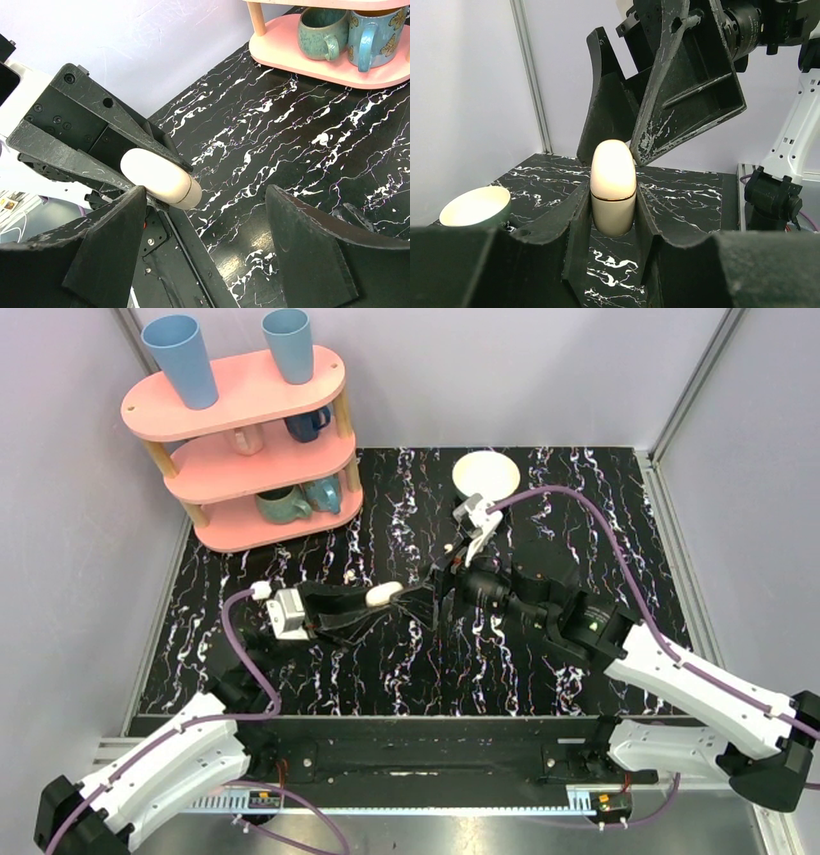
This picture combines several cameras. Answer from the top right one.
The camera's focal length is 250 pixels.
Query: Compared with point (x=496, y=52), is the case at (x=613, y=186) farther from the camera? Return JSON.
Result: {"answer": false}
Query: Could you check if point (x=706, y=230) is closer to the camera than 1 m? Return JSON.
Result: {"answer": true}
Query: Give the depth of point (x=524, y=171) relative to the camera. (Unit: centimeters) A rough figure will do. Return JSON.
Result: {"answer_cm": 88}
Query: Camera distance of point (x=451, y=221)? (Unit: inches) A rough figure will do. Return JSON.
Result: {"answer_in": 22}
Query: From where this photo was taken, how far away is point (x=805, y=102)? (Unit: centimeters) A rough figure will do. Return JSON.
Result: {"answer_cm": 42}
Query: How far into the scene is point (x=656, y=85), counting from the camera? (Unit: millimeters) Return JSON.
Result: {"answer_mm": 139}
